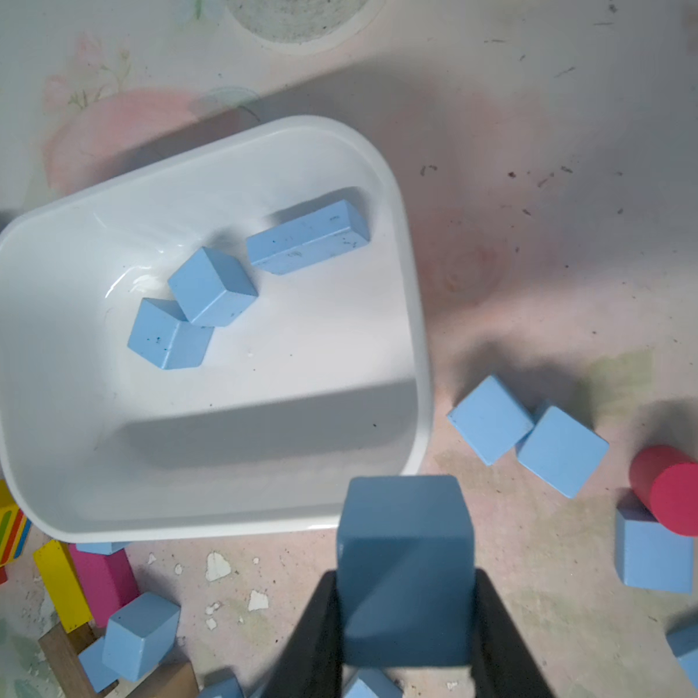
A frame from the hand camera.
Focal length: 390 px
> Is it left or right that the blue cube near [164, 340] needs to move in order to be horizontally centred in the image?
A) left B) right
B
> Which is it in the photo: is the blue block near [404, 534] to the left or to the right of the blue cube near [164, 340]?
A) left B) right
B
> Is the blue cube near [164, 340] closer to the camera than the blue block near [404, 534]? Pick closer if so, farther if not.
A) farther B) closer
A
